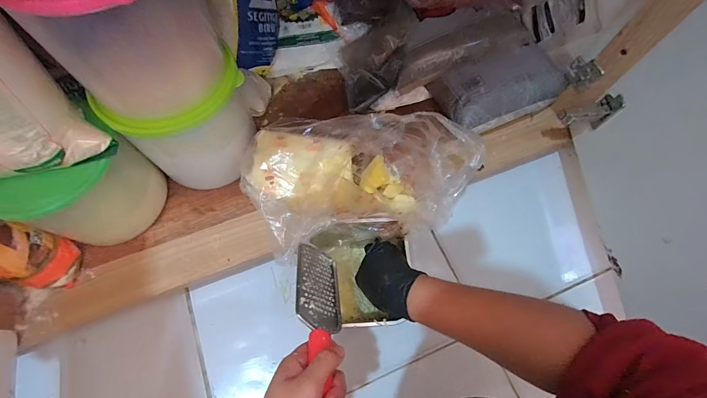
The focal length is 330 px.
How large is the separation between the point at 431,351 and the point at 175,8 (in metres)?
0.527

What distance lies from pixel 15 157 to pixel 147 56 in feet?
0.493

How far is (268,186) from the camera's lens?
1.345ft

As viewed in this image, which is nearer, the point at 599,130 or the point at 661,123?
the point at 661,123

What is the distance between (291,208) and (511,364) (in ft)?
0.933

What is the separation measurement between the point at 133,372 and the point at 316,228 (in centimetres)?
33.5

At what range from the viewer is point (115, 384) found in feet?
1.492

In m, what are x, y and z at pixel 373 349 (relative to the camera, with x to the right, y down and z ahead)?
(0.029, 0.225, 0.493)

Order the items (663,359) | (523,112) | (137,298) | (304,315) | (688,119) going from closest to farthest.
(663,359)
(304,315)
(688,119)
(137,298)
(523,112)

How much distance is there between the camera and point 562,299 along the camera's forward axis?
1.763 ft

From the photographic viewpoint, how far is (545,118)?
0.584m

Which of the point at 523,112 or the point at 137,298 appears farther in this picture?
the point at 523,112

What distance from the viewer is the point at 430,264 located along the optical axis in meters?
0.548

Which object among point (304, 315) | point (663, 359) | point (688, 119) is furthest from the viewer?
point (688, 119)

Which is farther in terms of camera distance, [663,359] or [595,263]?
[595,263]

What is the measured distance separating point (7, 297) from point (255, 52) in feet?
1.553

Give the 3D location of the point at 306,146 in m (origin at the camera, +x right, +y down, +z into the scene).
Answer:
(-0.064, -0.071, 0.447)

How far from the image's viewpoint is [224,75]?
375 mm

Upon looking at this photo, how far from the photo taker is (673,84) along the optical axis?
397mm

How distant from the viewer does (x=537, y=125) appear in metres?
0.571

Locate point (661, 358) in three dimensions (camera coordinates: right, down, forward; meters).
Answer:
(0.224, 0.115, 0.240)

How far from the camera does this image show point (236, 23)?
1.618 ft

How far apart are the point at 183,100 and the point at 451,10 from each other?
16.94 inches
